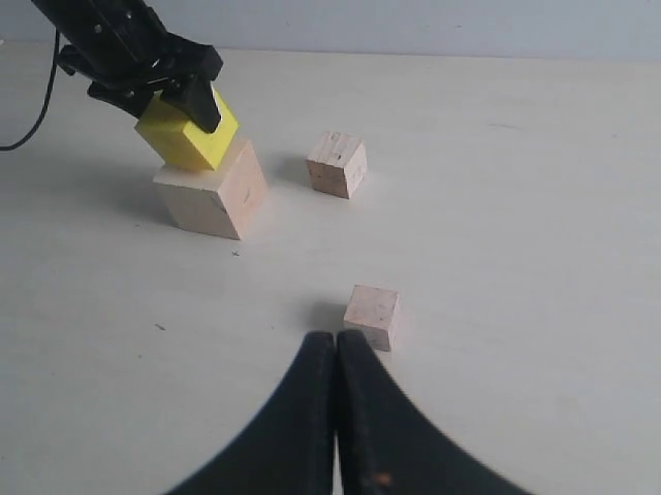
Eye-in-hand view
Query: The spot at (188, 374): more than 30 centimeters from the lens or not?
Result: yes
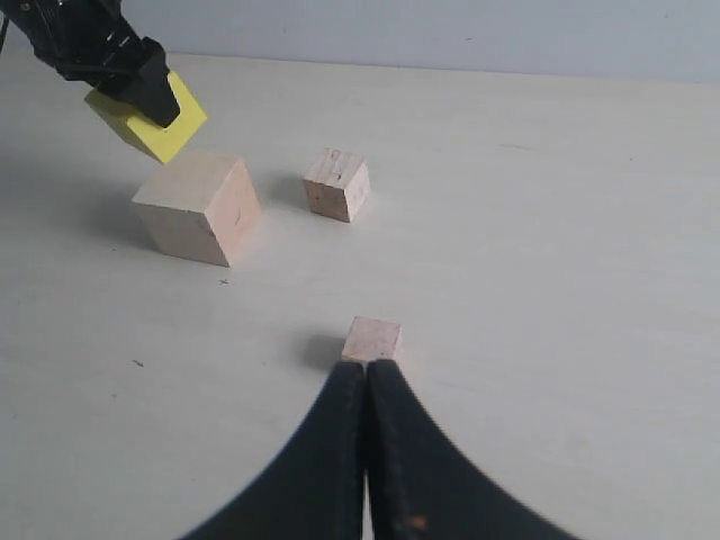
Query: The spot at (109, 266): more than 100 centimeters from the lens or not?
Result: no
